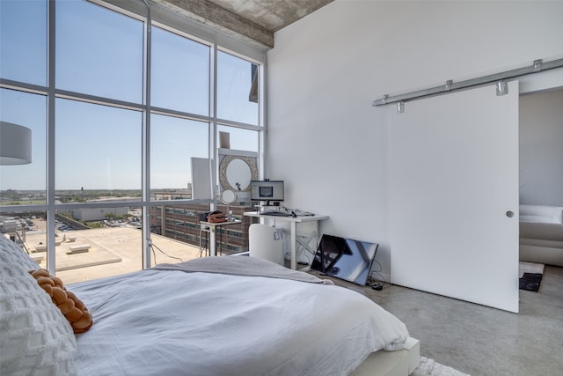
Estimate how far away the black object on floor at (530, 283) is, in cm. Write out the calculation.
Endpoints: (518, 280), (542, 280)
Actual span: about 27.3 cm
Apparent span = 542 - 518 = 24 px
Focal length: about 280 px
Depth = focal length * actual span / apparent span = 280 * 27.3 / 24 = 318.5 cm
